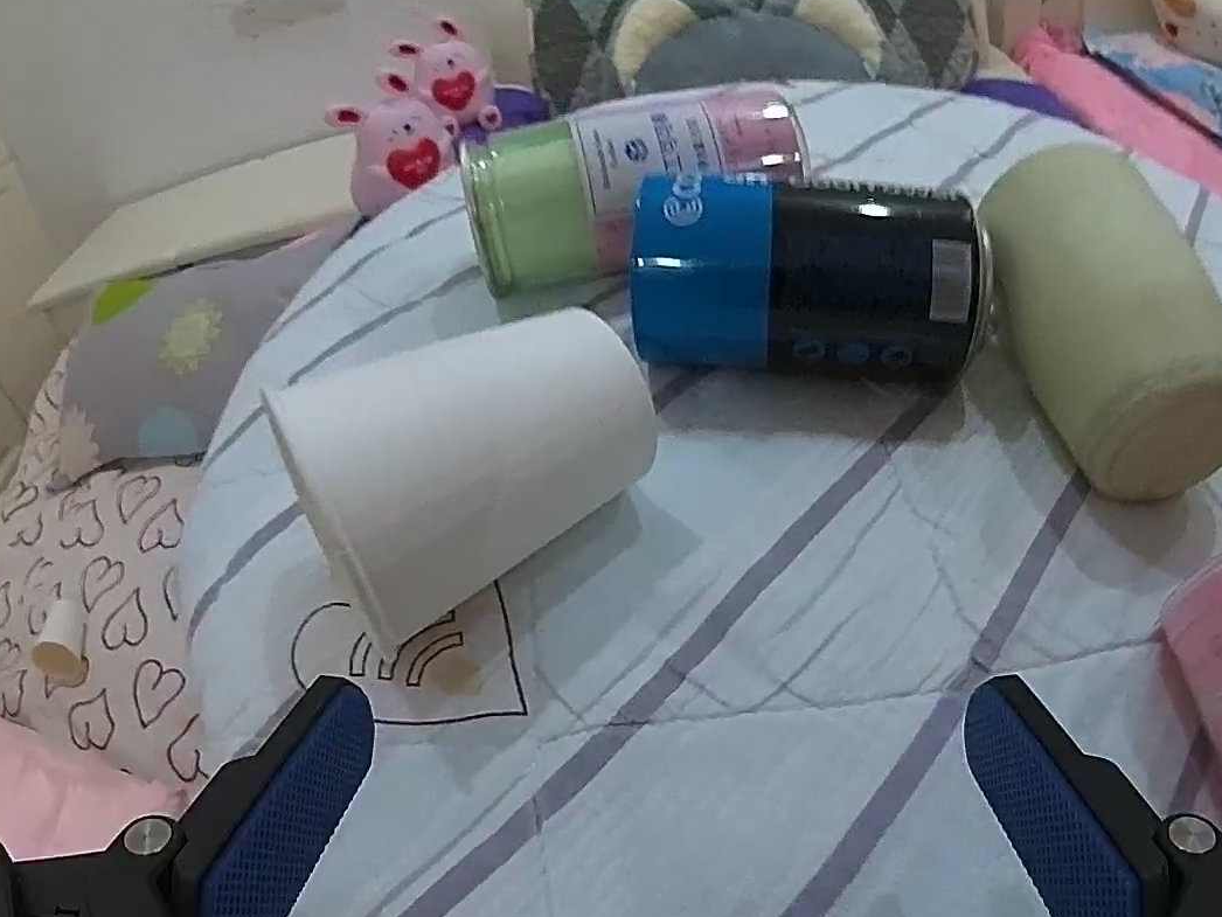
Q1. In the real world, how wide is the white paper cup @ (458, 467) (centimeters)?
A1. 5.7 cm.

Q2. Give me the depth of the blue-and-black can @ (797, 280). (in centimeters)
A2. 20.1 cm.

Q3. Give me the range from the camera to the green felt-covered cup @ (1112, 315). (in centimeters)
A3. 16.7 cm.

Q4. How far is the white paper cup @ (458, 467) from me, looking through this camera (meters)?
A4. 0.149 m.

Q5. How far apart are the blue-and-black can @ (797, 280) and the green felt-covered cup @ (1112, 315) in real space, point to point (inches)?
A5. 3.6 in.

